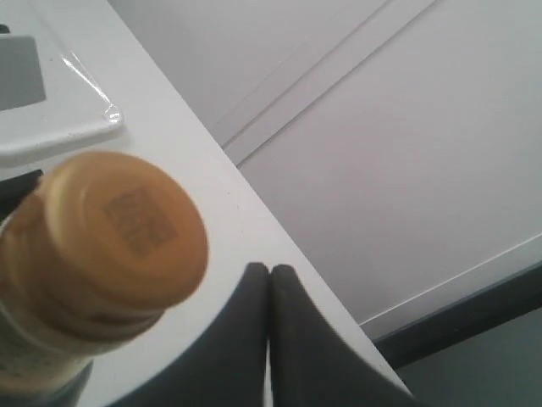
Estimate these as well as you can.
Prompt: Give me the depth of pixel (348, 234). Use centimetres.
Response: 103.8

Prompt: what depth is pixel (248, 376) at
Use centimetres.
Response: 6.6

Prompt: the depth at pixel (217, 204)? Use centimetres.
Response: 55.5

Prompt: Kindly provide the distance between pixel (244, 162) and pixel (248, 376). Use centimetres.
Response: 102.8

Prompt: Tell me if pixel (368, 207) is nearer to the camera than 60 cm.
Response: No

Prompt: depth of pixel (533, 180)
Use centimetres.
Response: 85.1

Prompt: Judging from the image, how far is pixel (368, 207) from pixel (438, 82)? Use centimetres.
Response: 31.5

